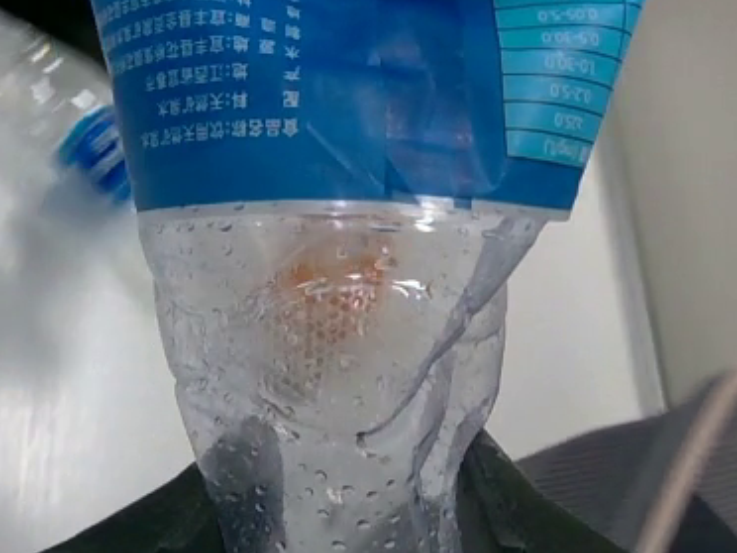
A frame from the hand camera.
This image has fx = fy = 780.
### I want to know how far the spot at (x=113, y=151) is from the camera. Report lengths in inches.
It's 18.7 inches away.

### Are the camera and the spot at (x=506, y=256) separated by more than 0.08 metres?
Yes.

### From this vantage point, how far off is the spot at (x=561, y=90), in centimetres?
It's about 9.5 centimetres away.

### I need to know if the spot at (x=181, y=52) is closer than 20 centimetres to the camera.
Yes.

